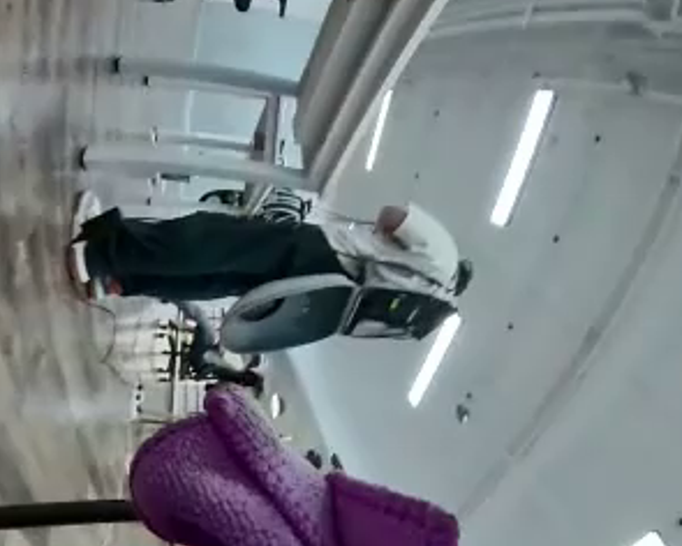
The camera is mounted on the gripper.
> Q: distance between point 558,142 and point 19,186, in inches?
167.3in.
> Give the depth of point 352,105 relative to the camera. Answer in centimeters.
90.8cm.
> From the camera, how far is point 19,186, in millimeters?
537mm.
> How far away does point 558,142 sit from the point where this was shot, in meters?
3.469m.
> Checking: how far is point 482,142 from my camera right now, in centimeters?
450.9cm.
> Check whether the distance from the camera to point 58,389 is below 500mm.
No.
